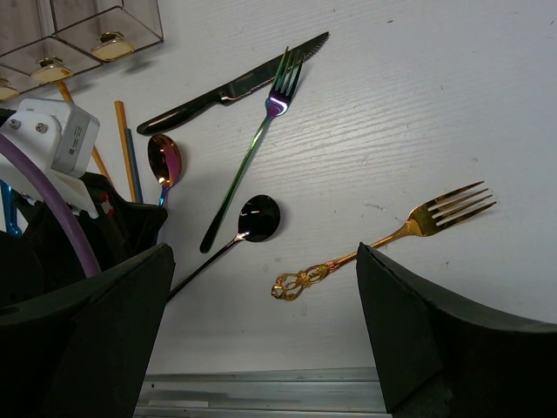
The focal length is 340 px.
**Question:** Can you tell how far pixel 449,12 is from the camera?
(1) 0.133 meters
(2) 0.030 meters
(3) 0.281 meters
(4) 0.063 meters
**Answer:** (3) 0.281 meters

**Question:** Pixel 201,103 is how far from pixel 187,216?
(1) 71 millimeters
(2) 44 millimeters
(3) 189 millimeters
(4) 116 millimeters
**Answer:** (4) 116 millimeters

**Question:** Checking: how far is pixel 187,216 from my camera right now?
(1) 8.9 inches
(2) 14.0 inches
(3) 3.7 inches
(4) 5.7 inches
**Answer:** (2) 14.0 inches

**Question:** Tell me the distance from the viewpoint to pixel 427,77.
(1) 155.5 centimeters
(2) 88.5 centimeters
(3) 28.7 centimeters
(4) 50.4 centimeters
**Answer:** (3) 28.7 centimeters

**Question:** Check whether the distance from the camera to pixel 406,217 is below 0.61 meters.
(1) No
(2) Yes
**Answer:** (2) Yes

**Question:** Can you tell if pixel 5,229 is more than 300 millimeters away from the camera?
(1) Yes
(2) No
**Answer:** (1) Yes

